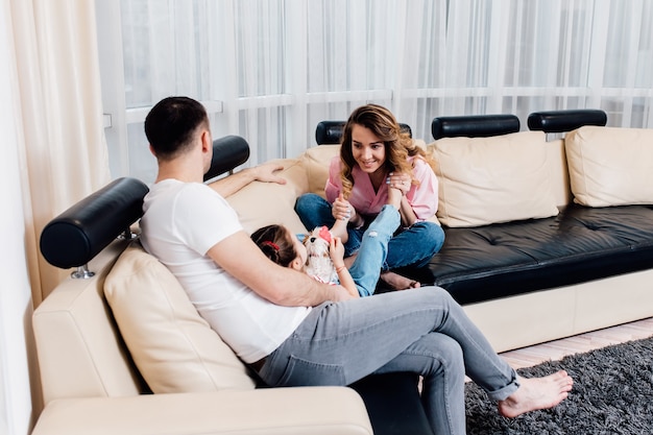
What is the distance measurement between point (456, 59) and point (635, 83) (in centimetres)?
134

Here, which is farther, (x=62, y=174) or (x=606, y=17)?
(x=606, y=17)

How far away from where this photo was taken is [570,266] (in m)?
2.75

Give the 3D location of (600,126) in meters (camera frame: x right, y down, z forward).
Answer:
(1.36, -0.45, 3.61)

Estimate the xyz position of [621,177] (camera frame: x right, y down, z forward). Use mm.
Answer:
(1391, -187, 3430)

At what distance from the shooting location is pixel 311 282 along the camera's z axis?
5.65 ft

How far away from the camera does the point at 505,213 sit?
3148 millimetres

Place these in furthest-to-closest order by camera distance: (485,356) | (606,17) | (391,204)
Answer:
(606,17), (391,204), (485,356)

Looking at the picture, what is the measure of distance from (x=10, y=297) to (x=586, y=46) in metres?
4.09

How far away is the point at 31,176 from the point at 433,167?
1.61 meters

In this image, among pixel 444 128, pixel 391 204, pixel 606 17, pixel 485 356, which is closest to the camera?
pixel 485 356

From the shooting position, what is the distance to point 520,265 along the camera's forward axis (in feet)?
8.70

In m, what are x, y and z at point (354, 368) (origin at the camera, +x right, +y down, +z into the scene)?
(0.06, 0.35, 1.69)

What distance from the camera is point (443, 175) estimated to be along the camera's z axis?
3.10 metres

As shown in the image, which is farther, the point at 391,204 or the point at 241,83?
the point at 241,83

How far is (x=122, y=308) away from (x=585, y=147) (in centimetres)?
264

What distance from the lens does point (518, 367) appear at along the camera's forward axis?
8.67 ft

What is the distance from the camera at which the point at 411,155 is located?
9.06ft

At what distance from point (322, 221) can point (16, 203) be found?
1.40 m

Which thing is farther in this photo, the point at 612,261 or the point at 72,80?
the point at 612,261

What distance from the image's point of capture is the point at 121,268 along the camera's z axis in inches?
59.2

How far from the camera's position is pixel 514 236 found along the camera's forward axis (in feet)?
9.69

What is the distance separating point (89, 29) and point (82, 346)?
4.02 ft
